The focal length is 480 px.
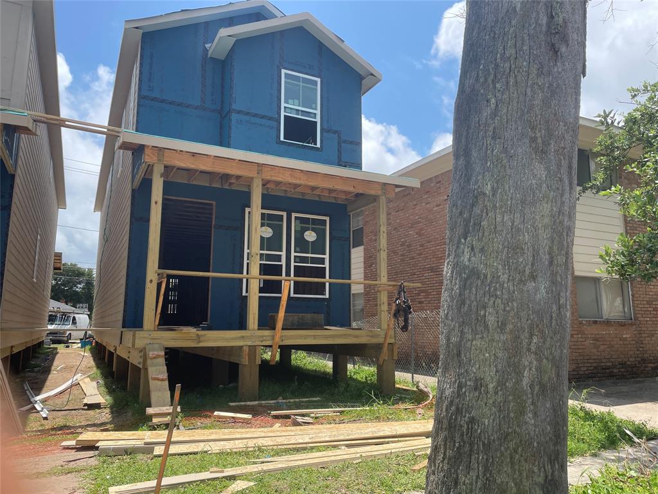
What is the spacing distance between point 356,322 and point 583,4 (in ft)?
47.7

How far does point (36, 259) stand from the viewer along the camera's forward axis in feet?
47.0

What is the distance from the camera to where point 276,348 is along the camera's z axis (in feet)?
28.0

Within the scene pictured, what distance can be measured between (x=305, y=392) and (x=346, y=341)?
131cm

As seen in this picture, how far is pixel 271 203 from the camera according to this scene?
11.3 meters

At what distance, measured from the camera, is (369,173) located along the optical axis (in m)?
9.84

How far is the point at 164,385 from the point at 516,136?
19.6 feet

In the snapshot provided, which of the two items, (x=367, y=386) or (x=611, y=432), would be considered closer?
(x=611, y=432)

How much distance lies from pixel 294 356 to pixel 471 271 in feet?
46.8

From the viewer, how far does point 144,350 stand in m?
7.67

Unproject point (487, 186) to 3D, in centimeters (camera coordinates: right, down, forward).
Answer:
(101, -38, 305)

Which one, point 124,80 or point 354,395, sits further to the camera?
point 124,80

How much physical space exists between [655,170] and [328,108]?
7.16 metres

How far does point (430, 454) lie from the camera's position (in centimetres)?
297

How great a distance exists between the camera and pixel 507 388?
2777 millimetres

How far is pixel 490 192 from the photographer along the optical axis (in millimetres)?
3039

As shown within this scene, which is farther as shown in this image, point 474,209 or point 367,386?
point 367,386

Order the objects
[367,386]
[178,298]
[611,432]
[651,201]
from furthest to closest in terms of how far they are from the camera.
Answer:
[178,298] → [367,386] → [651,201] → [611,432]

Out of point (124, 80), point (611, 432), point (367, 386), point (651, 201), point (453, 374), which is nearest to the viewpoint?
point (453, 374)

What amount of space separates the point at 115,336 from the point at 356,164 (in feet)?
22.3

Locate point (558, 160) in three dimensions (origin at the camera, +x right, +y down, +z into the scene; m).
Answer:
(1.49, -0.56, 3.11)

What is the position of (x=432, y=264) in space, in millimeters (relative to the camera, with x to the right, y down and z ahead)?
(3020, 496, 13984)

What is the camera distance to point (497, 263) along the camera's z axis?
9.62ft
